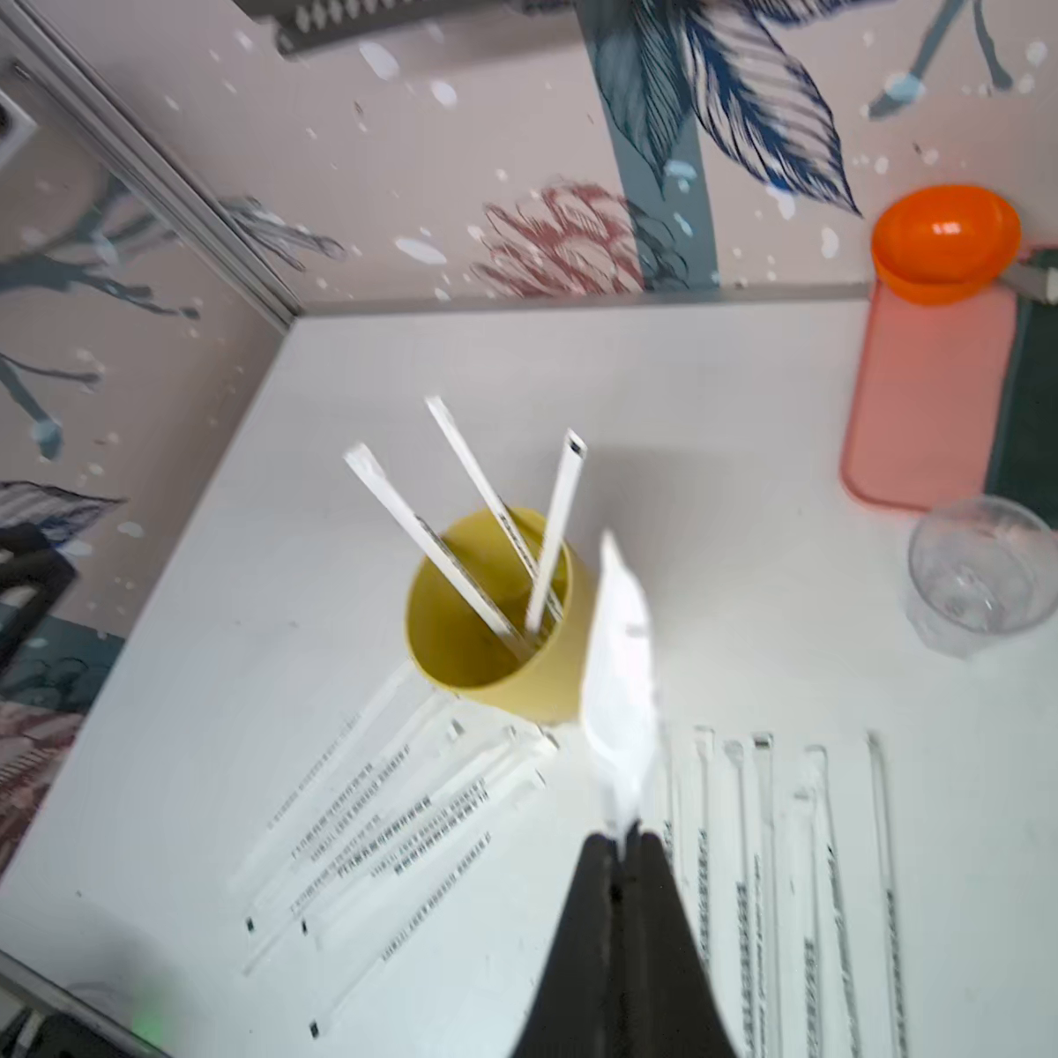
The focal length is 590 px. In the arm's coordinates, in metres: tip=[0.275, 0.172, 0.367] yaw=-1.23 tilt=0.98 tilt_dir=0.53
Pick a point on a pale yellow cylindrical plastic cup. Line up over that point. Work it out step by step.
Pale yellow cylindrical plastic cup: at (463, 659)
Where the gripper would land: (761, 865)
Error right in the image ≈ -0.184 m
Error up in the image ≈ 0.116 m
Image right, in the arm's axes = (cos(yaw), sin(yaw)) = (cos(-1.23), sin(-1.23)) = (0.334, -0.942)
Image up, in the arm's axes = (-sin(yaw), cos(yaw)) = (0.942, 0.334)
Move = error right × image right + error up × image up = -0.184 × (0.334, -0.942) + 0.116 × (0.942, 0.334) = (0.048, 0.212) m
Target = tip + move = (0.275, 0.172) + (0.048, 0.212) = (0.323, 0.384) m
Length of the move = √(0.048² + 0.212²) = 0.217 m
Lined up before the move (within 0.02 m)? 0.217 ≥ 0.02, so no
